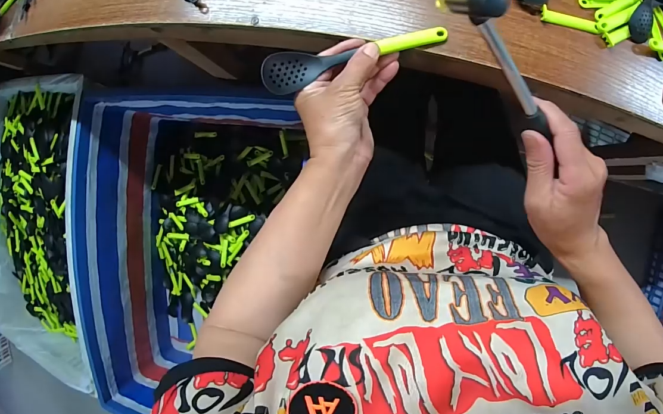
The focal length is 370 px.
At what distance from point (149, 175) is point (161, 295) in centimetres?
40.9

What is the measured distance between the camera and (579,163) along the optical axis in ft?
0.708

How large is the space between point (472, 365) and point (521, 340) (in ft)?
0.132

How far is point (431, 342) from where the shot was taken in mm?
220

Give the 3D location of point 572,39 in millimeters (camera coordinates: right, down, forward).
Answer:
(242, -181, 293)

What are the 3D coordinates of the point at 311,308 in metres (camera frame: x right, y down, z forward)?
(-0.016, 0.071, 0.254)

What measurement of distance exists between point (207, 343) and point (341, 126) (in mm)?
237

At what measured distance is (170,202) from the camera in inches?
41.55

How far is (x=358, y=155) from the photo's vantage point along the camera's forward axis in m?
0.318

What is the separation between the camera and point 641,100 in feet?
0.930

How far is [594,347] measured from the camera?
19.7cm

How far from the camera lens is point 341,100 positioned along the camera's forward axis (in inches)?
12.02

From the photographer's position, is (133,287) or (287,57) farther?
(133,287)

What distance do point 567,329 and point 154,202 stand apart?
115.8 cm

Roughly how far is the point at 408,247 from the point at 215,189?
2.623 feet

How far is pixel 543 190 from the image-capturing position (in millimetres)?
243

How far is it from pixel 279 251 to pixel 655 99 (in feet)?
1.441

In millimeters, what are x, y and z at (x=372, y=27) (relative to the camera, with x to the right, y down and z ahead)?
(32, -176, 329)

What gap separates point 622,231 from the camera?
0.944 metres
